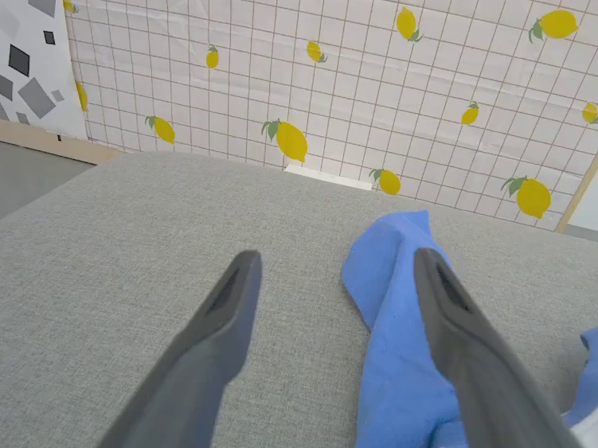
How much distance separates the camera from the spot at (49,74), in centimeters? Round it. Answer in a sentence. The distance from the camera to the spot at (49,74) is 104 cm.
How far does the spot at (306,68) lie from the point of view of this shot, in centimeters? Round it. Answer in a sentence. The spot at (306,68) appears at a camera distance of 87 cm.
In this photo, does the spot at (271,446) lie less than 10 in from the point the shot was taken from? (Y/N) Y
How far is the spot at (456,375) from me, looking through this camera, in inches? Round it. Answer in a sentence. Looking through the camera, the spot at (456,375) is about 3 in away.
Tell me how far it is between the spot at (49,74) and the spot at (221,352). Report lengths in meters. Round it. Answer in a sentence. Going straight from the spot at (49,74) to the spot at (221,352) covers 1.23 m.
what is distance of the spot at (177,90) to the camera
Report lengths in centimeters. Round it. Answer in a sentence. From the lens, the spot at (177,90) is about 98 cm away.
